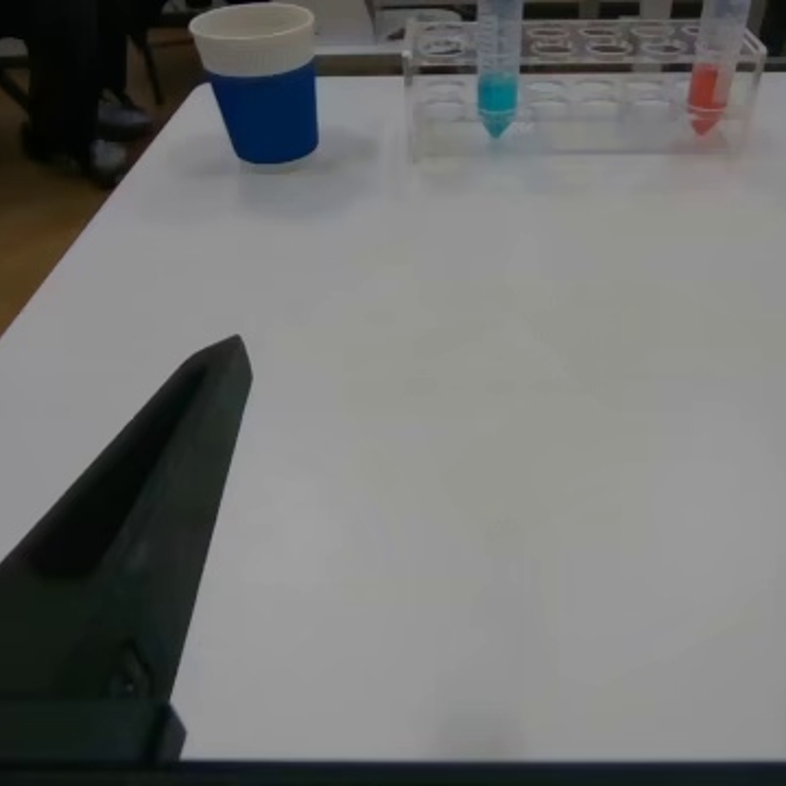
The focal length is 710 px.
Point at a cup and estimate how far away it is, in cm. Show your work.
Location: (252, 40)
Endpoints: (212, 87), (313, 83)
Apparent size = √((313 - 212)² + (87 - 83)²) = 101 px
Real size ≈ 6.2 cm
Depth = focal length × real size / apparent size = 710 × 6.2 / 101 = 43.6 cm
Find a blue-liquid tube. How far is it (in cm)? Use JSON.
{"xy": [494, 84], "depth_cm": 46.8}
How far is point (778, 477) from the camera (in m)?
0.29
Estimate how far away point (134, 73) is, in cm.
268.9
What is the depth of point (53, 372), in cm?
33.7
